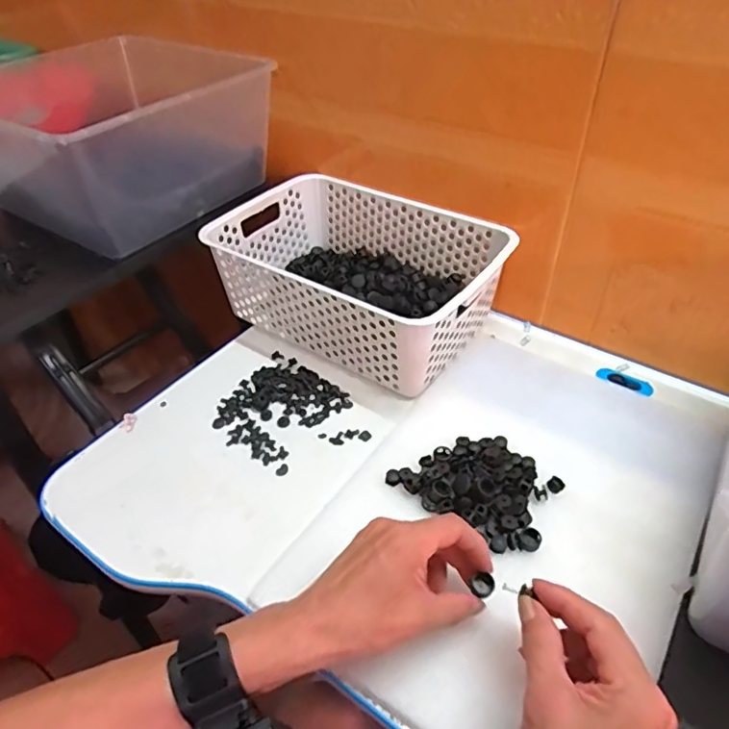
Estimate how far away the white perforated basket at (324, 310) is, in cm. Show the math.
Edges: (204, 226), (463, 348)
True size ≈ 33.4 cm
Size in pixels = √((463 − 204)² + (348 − 226)²) = 286 px
Focal length ≈ 560 px
Depth = focal length × true size ÷ size in pixels = 560 × 33.4 ÷ 286 = 65.4 cm
